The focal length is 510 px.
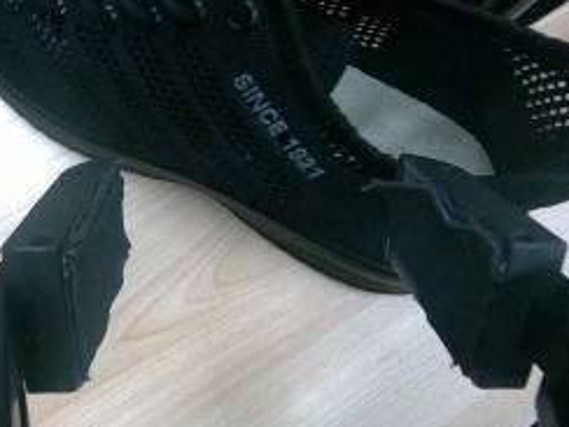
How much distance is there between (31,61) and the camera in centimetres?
18.6

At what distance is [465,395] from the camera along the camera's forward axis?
0.783 feet

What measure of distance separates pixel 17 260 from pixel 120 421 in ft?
0.542

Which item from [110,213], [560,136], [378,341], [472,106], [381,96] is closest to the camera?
[110,213]

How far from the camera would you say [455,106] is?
19.9cm

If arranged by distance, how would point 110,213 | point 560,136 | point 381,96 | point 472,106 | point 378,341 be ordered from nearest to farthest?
point 110,213 → point 560,136 → point 472,106 → point 381,96 → point 378,341

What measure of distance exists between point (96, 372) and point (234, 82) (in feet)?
0.445

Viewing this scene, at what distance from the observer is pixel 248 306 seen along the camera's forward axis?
0.226m

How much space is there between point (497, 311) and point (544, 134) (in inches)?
4.00

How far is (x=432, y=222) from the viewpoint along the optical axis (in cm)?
9.4

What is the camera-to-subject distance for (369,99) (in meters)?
0.216

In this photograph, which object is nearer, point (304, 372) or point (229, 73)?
point (229, 73)

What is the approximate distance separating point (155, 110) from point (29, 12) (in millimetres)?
63

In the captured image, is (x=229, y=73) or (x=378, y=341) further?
(x=378, y=341)

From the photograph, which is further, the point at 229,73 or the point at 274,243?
the point at 274,243

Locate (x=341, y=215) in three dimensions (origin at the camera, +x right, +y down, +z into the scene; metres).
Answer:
(0.020, 0.001, 0.186)

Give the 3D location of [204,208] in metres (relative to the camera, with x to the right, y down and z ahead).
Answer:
(-0.037, -0.002, 0.227)

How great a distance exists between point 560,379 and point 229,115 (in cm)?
12.7

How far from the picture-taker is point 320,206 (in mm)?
185

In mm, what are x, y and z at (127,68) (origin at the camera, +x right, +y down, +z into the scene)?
(-57, -52, 175)

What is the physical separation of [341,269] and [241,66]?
96 mm

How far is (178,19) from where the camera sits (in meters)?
0.161

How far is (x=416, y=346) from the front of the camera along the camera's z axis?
0.238 meters
